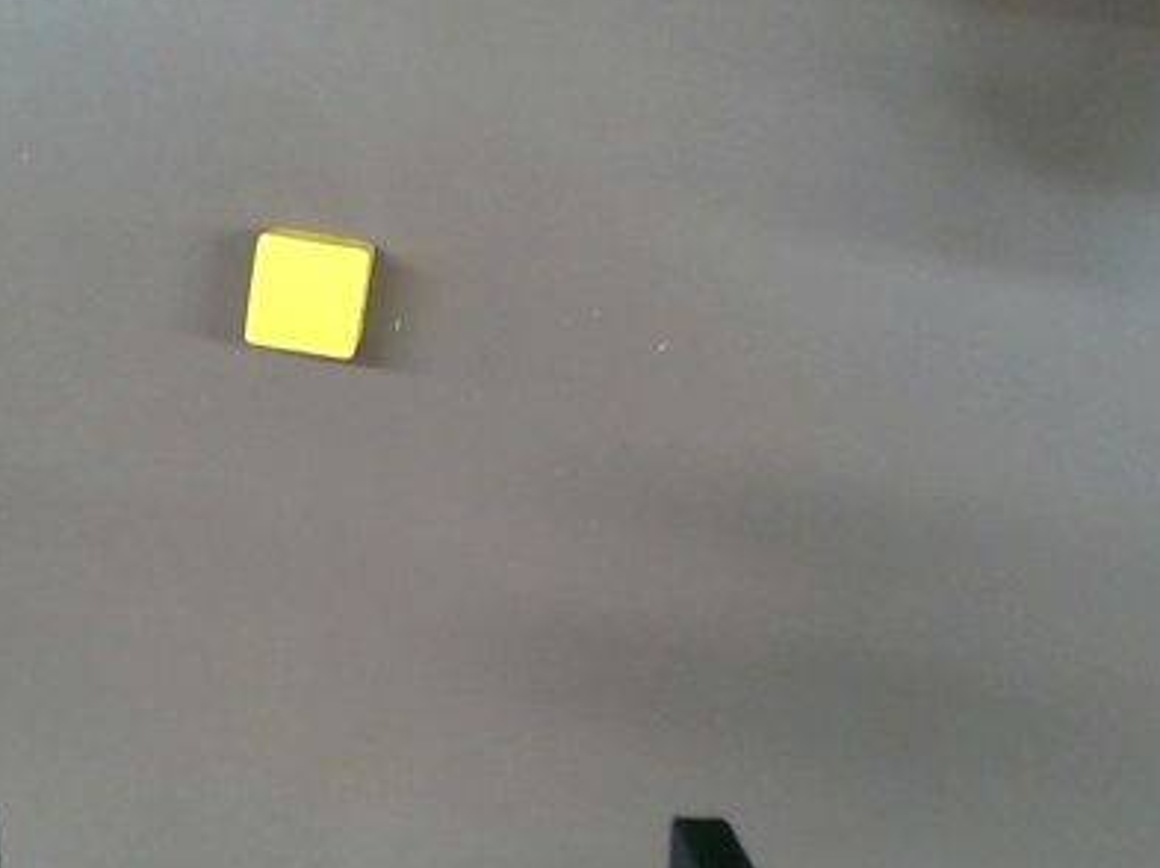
A grasp on the yellow block requires a jaw opening of about five centimetres.
